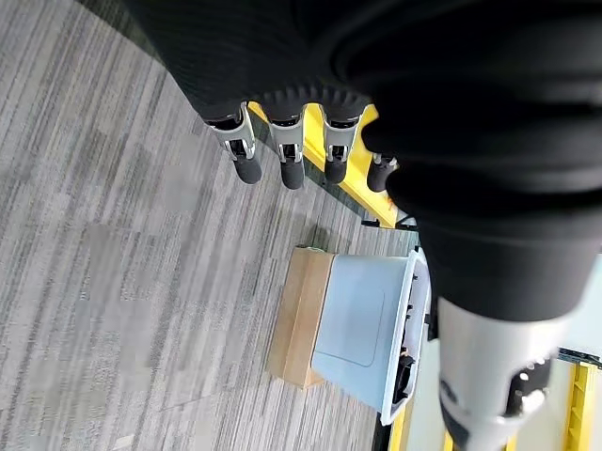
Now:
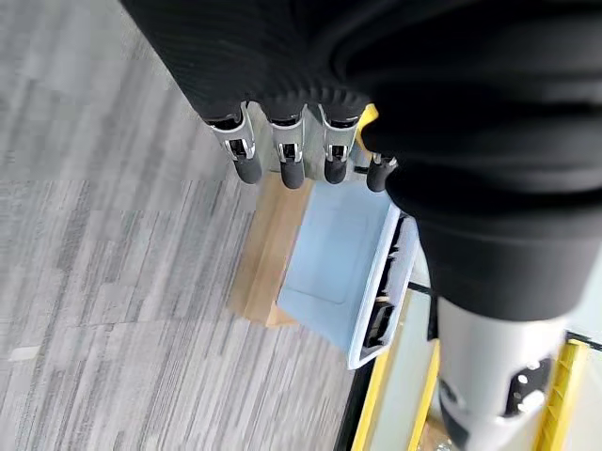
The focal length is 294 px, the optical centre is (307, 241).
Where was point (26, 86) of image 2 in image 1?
[131, 239]
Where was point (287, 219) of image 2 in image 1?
[314, 291]
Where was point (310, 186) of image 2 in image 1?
[332, 260]
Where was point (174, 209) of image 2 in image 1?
[225, 299]
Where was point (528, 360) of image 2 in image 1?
on the gripper
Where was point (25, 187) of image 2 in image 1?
[129, 310]
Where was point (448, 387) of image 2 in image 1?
on the gripper
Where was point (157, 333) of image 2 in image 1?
[214, 405]
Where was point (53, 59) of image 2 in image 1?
[148, 215]
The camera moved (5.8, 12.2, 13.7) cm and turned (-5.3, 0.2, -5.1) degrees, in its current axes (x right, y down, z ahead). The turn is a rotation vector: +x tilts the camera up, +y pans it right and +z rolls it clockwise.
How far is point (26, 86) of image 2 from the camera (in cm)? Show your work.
Same point in image 1: (131, 239)
Lens distortion: small
Without the rotation = (131, 239) rotated by (5.3, -0.2, 5.1) degrees = (130, 196)
Disparity in y = 196 - 86 = 110 px
Pixels from centre = 196 - 241 = -45 px
Depth = (focal length * move down - pixels from centre * move ahead) / disparity = (294 * 12.2 - (-45) * 13.7) / 110 = (3586.8 - (-616.5)) / 110 = 4203.3 / 110 = 38.2 cm
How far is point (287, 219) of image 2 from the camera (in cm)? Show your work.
Same point in image 1: (314, 291)
Lens distortion: small
Without the rotation = (314, 291) rotated by (5.3, -0.2, 5.1) degrees = (310, 264)
Disparity in y = 264 - 219 = 45 px
Pixels from centre = 264 - 241 = 23 px
Depth = (focal length * move down - pixels from centre * move ahead) / disparity = (294 * 12.2 - 23 * 13.7) / 45 = (3586.8 - 315.1) / 45 = 3271.7 / 45 = 72.7 cm
